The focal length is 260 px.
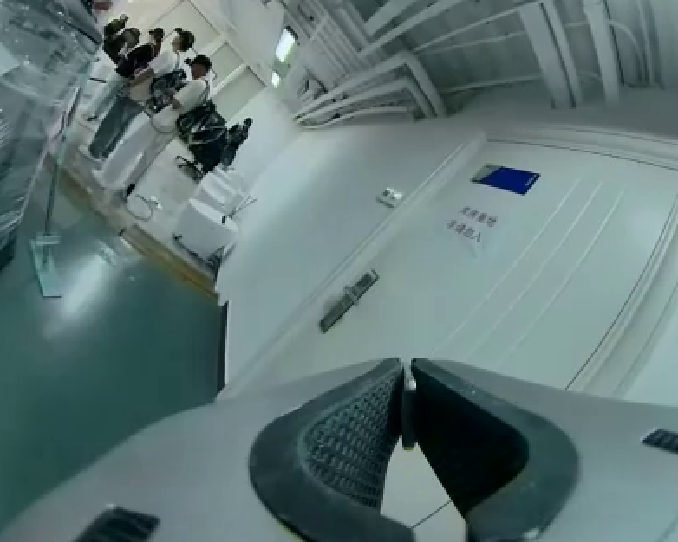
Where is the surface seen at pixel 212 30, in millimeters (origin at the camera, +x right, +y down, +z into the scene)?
(-2896, -4672, 3980)

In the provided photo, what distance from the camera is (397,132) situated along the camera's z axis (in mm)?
1922

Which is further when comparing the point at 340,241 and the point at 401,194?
the point at 340,241

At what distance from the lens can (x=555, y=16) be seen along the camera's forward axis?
1.602 ft

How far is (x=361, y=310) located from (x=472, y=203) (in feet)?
2.04

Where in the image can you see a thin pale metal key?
[403,416]

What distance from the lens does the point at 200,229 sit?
9.775 ft

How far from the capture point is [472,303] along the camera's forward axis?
70.9 cm

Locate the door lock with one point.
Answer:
(347, 302)

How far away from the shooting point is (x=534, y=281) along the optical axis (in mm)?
592

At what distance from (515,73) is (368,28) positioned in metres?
1.09

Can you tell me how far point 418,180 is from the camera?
1279mm

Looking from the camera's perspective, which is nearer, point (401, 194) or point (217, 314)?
point (401, 194)

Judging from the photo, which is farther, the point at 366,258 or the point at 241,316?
the point at 241,316

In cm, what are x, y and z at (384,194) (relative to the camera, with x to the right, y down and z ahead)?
(24.8, -43.5, 143.8)

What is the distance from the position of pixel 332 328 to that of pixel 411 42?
2125 millimetres

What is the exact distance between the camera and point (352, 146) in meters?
2.51

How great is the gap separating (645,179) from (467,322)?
73.5 centimetres

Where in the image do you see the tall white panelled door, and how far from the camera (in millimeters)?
[580,264], 511 millimeters

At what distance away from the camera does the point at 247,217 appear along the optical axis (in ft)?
13.00
